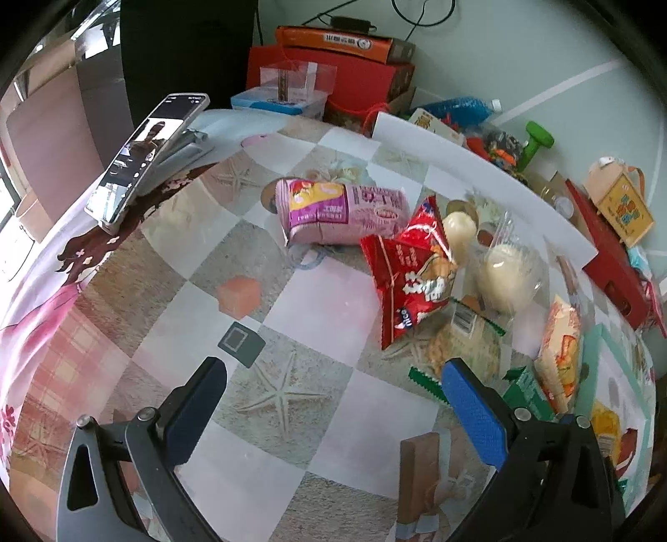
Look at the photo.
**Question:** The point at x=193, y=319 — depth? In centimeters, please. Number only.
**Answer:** 14.4

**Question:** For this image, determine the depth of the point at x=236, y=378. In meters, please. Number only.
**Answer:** 0.132

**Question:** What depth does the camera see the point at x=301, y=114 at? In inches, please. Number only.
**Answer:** 13.0

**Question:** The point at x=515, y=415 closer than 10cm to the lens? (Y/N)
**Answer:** Y

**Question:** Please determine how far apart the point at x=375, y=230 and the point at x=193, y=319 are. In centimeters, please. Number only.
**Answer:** 13.3

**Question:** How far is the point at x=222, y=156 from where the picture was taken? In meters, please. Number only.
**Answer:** 0.235

